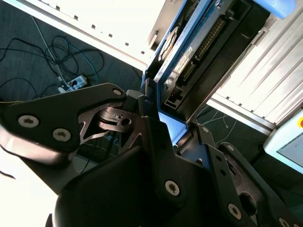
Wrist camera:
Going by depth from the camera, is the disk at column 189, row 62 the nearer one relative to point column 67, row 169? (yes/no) No
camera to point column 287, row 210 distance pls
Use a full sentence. The camera's distance to point column 287, row 210 comes out to 9.3 cm.
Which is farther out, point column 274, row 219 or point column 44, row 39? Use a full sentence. Checking point column 274, row 219 against point column 44, row 39, the farther from the camera turns out to be point column 44, row 39.
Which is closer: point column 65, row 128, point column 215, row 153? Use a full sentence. In the comparison between point column 65, row 128 and point column 215, row 153, the closer to the camera is point column 65, row 128.
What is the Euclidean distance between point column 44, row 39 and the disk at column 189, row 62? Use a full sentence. The segment joining point column 44, row 39 and the disk at column 189, row 62 has a length of 145.2 cm.
